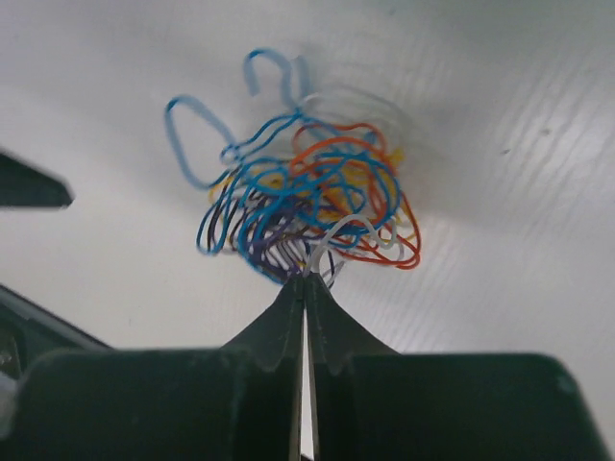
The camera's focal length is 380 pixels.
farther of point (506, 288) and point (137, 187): Point (137, 187)
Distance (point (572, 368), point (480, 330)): 4.6 centimeters
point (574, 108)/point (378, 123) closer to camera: Point (574, 108)
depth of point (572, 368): 18.8 centimeters
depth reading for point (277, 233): 17.9 centimeters
